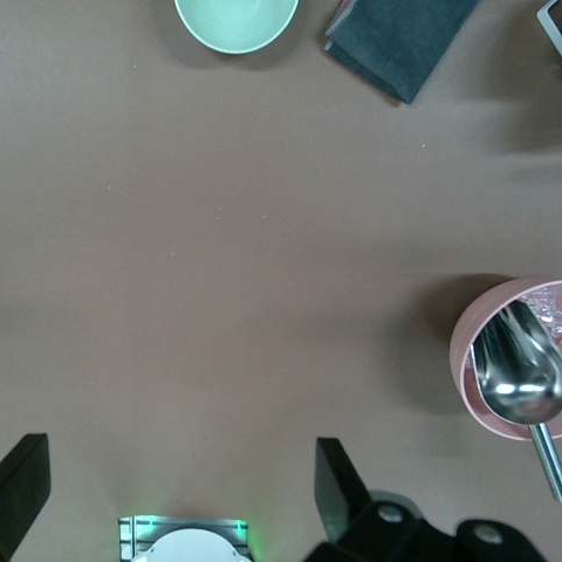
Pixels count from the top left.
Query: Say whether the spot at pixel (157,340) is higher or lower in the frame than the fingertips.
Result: Higher
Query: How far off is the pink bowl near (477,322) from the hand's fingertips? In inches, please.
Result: Roughly 17.0 in
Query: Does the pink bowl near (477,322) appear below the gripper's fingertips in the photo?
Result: No
